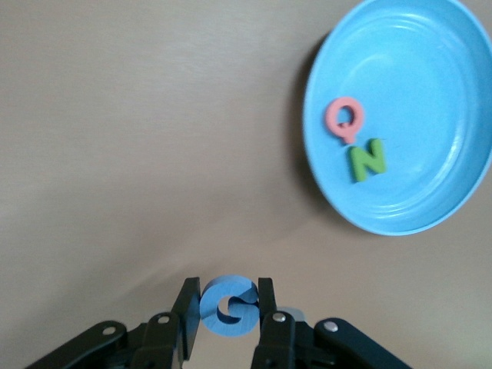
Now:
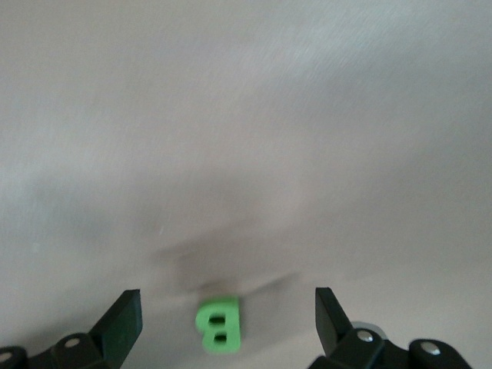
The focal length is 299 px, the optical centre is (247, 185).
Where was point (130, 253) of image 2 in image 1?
out of view
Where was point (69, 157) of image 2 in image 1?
out of view
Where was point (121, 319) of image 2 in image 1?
on the gripper
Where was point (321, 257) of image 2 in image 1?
out of view
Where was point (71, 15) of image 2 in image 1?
out of view
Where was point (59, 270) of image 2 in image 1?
out of view
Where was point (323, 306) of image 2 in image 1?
on the gripper
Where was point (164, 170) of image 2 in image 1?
out of view
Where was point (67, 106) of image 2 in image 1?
out of view
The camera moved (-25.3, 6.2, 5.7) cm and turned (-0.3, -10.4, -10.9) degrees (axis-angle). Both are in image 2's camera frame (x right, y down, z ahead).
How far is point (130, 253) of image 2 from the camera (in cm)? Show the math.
In image 1: out of view, so can't triangulate
Depth ≈ 16.9 cm
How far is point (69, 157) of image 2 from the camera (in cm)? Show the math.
In image 1: out of view, so can't triangulate
Depth ≈ 15.7 cm
